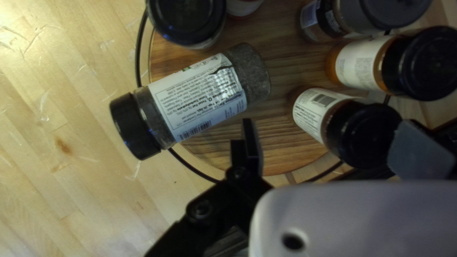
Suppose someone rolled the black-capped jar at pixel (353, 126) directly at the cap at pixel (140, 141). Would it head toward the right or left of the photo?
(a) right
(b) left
(b) left
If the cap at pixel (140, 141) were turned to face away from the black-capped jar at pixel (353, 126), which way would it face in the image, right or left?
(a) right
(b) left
(b) left
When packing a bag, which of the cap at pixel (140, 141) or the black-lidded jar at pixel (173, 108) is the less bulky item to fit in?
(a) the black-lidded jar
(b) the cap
(b) the cap
